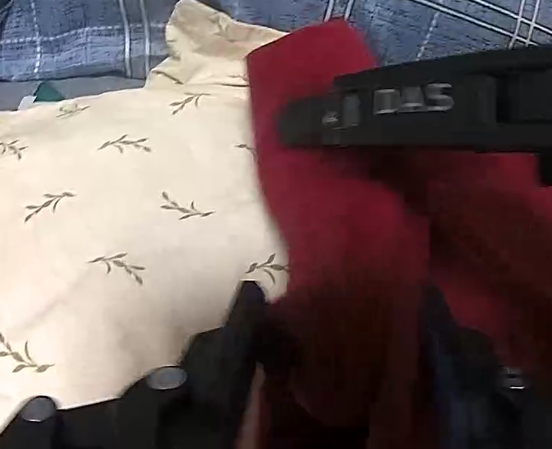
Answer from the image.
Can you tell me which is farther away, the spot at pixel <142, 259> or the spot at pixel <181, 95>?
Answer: spot at pixel <181, 95>
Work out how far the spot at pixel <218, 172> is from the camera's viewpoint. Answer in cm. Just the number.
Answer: 22.7
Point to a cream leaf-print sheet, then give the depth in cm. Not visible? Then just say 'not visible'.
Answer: <56, 233>, 18.5cm
